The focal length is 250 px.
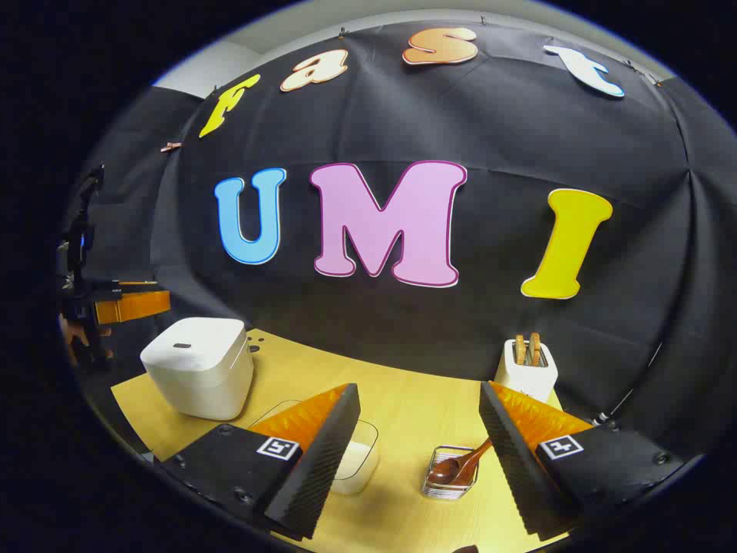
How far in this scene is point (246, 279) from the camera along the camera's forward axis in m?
0.78

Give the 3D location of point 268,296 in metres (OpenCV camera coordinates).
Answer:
(-0.337, 0.073, 0.774)

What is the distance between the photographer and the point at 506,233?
0.46 meters

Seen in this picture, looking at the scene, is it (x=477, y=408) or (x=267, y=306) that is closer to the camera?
(x=477, y=408)

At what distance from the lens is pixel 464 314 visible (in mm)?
556

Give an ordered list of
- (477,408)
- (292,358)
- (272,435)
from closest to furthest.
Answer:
(272,435), (477,408), (292,358)

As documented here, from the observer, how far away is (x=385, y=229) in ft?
1.76

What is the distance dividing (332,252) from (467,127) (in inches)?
17.91

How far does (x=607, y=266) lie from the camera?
37.4cm

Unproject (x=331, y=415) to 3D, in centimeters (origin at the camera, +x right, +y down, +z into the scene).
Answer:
(-2.3, 8.0, 10.9)

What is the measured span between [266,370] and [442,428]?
53.9cm

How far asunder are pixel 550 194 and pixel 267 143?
73.2 centimetres

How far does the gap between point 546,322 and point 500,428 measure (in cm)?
55.4

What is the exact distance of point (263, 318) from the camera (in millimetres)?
855

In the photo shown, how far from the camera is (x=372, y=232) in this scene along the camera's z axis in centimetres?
54.8

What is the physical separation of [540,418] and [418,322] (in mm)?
534

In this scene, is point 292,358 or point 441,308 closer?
point 441,308

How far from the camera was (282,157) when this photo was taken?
0.56 metres

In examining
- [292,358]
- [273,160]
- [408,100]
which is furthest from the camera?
[292,358]

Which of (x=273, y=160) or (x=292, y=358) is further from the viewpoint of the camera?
(x=292, y=358)

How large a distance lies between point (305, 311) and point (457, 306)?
44.8 cm

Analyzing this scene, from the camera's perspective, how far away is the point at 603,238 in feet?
1.19

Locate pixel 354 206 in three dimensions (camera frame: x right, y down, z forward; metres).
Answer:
(-0.036, -0.180, 0.540)
